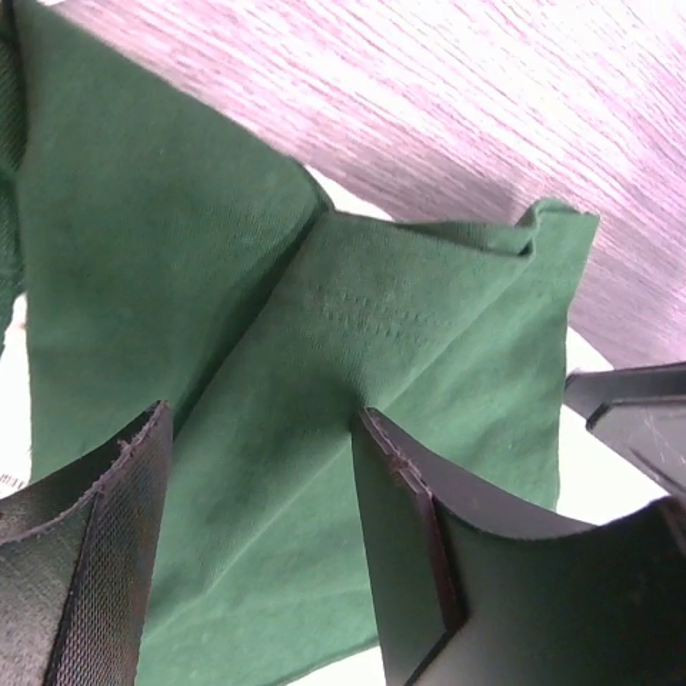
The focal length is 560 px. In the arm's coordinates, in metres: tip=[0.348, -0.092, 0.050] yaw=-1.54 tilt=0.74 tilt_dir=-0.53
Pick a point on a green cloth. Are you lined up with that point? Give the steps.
Green cloth: at (193, 275)
Going straight down, the gripper lands at: (253, 405)
Offset right in the picture ≈ -0.012 m
Offset up in the picture ≈ 0.035 m
Picture right, in the arm's axes = (cos(yaw), sin(yaw)) = (cos(-1.54), sin(-1.54)) = (0.031, -1.000)
Picture up, in the arm's axes = (-sin(yaw), cos(yaw)) = (1.000, 0.031)
Move = offset right × picture right + offset up × picture up = -0.012 × (0.031, -1.000) + 0.035 × (1.000, 0.031) = (0.035, 0.013) m
Goal = tip + move = (0.348, -0.092) + (0.035, 0.013) = (0.383, -0.079) m
Length of the move = √(0.035² + 0.013²) = 0.037 m
Lined up (within 0.02 m)? 0.037 ≥ 0.02, so no
